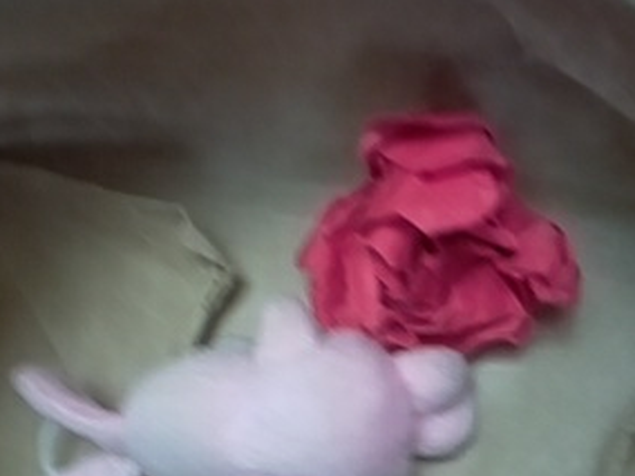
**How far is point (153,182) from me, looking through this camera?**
About 204 millimeters.

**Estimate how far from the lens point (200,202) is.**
It's 202 millimeters away.

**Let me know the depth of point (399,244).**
Somewhere near 147 millimeters.

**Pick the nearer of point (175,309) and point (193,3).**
Point (193,3).

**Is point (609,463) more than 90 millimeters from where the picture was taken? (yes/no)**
yes

